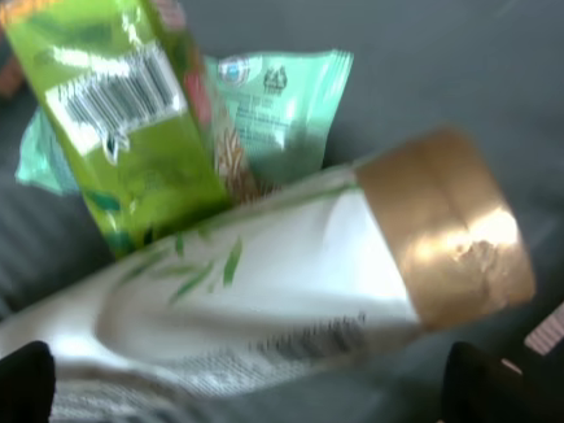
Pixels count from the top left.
To be in line with the green pack at (114,70), the fingertips should slide 3.4 centimetres left.
Aligning the fingers with the green pack at (114,70), as seen in the wrist camera, takes a vertical move of 5.7 centimetres up.
The depth at the green pack at (114,70) is 11.7 centimetres.
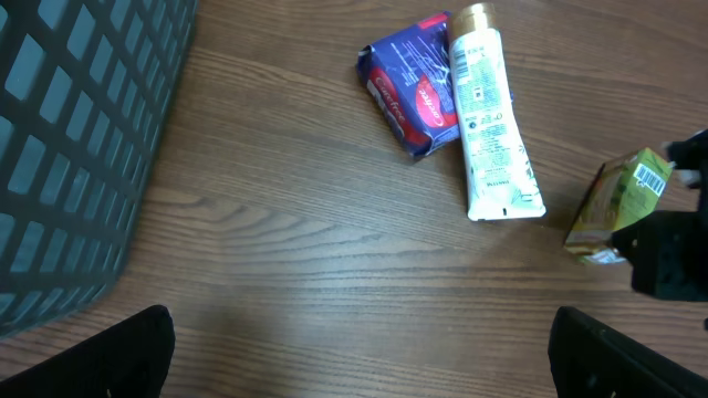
To be in line with the barcode at (647,177), the fingertips should slide 28.8 centimetres right.
The depth at the barcode at (647,177) is 35.1 centimetres.
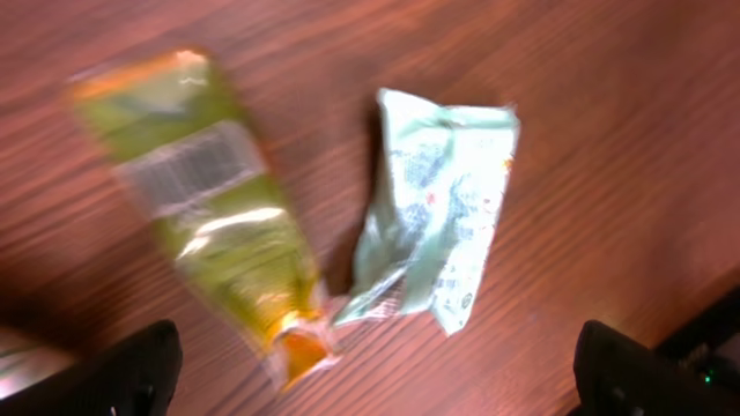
To be in line with the packet at (448,143), the fingertips should slide 3.5 centimetres right.
The depth at the packet at (448,143) is 16.9 centimetres.
